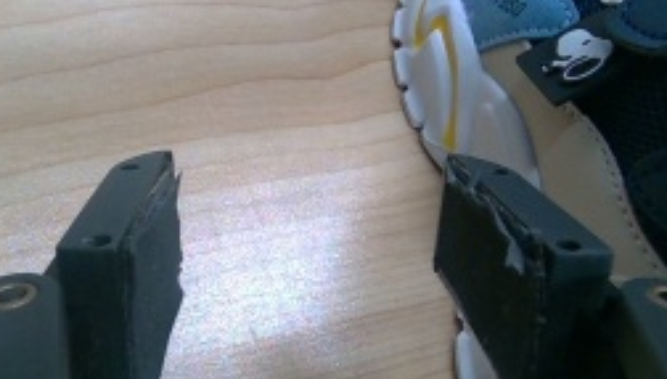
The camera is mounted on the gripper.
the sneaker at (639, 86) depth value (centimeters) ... 11.5
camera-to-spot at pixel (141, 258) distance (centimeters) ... 7.8
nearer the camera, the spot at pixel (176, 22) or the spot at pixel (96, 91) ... spot at pixel (96, 91)
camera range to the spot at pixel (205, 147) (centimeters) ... 14.0
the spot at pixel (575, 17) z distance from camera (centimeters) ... 13.9
